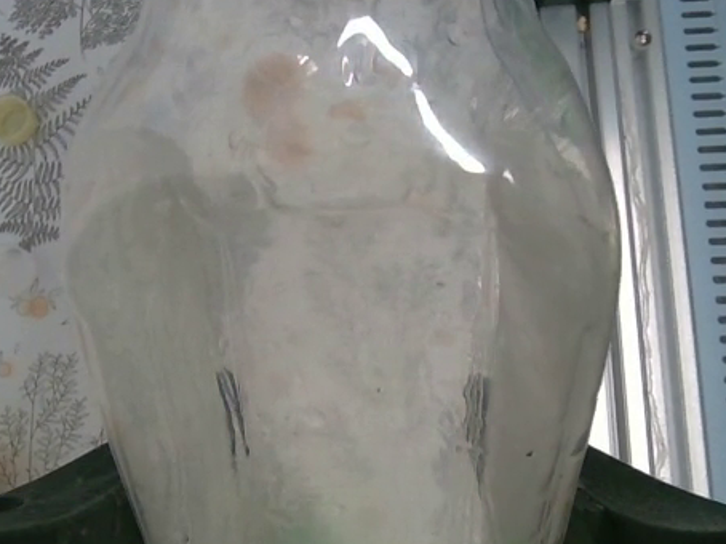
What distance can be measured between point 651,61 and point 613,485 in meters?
0.371

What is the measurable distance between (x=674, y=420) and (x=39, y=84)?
17.32 inches

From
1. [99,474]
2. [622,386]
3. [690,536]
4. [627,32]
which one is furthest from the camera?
[627,32]

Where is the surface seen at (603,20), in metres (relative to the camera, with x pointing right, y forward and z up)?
(0.148, 0.396, 0.154)

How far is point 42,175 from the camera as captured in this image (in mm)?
398

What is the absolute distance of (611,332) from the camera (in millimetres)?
348

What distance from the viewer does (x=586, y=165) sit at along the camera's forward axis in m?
0.365

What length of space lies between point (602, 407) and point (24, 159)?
1.258 feet

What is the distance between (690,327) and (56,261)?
0.375 metres

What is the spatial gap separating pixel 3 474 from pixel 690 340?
15.74 inches

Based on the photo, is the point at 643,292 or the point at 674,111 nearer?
the point at 643,292

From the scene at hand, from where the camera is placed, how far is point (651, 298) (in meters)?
0.353

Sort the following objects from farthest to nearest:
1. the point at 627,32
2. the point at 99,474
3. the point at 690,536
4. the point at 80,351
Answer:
1. the point at 627,32
2. the point at 80,351
3. the point at 99,474
4. the point at 690,536

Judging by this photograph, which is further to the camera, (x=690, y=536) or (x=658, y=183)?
(x=658, y=183)

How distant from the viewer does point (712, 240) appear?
358 mm

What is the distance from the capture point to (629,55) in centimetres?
38.8

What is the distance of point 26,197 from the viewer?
395 mm

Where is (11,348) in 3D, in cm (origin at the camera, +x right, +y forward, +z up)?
(-21.4, 37.2, -4.6)

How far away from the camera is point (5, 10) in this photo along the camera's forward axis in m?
0.430

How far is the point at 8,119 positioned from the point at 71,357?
167 millimetres

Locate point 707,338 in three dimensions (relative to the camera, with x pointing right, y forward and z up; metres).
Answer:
(0.189, 0.345, -0.037)

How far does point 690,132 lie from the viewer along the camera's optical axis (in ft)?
1.229

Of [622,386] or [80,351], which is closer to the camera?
[622,386]
